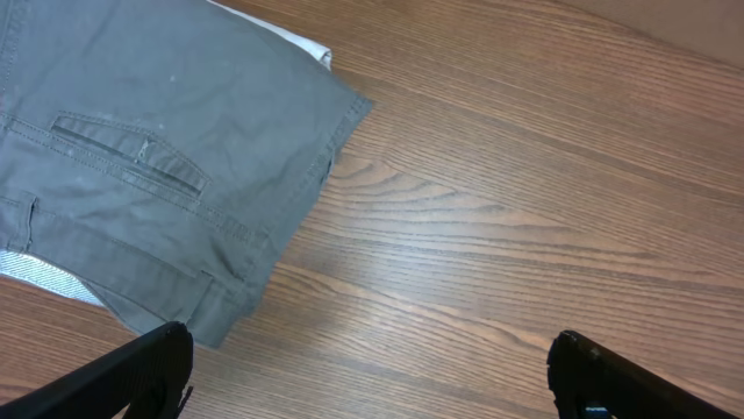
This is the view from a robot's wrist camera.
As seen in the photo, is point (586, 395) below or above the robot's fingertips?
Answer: below
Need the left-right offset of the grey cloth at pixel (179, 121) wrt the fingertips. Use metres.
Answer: left by 0.160 m
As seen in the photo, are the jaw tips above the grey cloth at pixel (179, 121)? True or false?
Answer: false
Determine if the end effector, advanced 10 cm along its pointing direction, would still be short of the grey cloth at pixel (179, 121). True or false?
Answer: true
